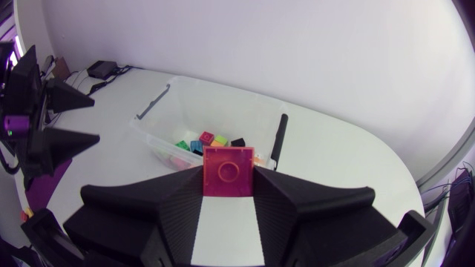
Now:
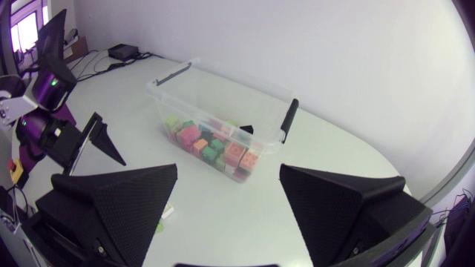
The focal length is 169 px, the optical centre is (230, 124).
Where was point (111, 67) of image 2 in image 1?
[93, 89]
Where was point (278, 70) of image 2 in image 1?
[263, 67]
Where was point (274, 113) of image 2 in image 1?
[264, 124]
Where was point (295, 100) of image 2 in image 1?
[283, 115]
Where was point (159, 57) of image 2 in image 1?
[139, 69]
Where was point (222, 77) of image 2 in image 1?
[204, 94]
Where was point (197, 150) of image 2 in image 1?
hidden
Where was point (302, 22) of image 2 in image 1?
[282, 14]
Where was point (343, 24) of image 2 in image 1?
[328, 12]
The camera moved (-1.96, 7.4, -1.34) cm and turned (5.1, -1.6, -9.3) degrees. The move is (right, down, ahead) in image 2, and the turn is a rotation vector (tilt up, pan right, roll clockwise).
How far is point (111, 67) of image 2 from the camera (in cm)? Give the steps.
Same point in image 1: (93, 89)
Lens distortion: too large to triangulate
Depth by eye ≈ 71.1 cm
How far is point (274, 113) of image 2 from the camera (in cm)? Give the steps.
Same point in image 1: (264, 124)
Lens distortion: small
Corrected for the turn = (264, 124) rotated by (-5.1, 1.6, 9.3) degrees = (267, 145)
Parallax in y = 145 - 113 = 32 px
Pixels from centre = 145 - 124 = 21 px
Depth = (focal length * move down - pixels from centre * move ahead) / parallax = (169 * 7.4 - 21 * (-1.34)) / 32 = (1250.6 - (-28.14)) / 32 = 1278.74 / 32 = 40.0 cm
